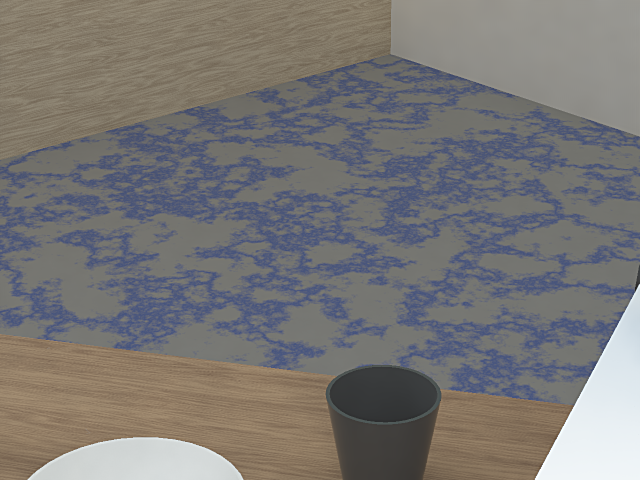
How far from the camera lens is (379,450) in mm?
1038

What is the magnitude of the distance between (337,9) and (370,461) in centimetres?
322.6

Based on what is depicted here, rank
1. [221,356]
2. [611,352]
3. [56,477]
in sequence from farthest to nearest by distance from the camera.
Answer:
[221,356] → [56,477] → [611,352]

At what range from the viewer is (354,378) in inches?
43.12

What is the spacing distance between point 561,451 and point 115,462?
58.5 cm

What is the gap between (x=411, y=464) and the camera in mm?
1054

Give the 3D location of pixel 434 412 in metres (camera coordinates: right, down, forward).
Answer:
(0.083, 0.126, 1.044)

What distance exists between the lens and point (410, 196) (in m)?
3.354

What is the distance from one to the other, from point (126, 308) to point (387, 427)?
1.874 meters

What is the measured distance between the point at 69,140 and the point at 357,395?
271.6 centimetres

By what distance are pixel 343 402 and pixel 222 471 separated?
10.7 centimetres

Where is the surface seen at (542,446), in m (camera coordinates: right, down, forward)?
(0.176, 0.164, 1.138)

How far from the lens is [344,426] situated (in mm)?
1041

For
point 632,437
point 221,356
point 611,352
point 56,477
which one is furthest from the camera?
point 221,356

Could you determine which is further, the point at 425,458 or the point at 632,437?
the point at 425,458

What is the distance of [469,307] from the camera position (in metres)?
2.841

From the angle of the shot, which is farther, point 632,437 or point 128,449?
point 128,449

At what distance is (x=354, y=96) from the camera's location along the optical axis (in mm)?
4006

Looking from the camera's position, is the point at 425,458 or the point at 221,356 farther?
the point at 221,356

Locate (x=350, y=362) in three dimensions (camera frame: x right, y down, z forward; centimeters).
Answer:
(5.6, 22.6, 264.5)

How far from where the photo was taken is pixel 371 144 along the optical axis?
366.5 centimetres

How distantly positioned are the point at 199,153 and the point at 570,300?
1.152 metres

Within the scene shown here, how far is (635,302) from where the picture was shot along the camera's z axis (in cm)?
67.3
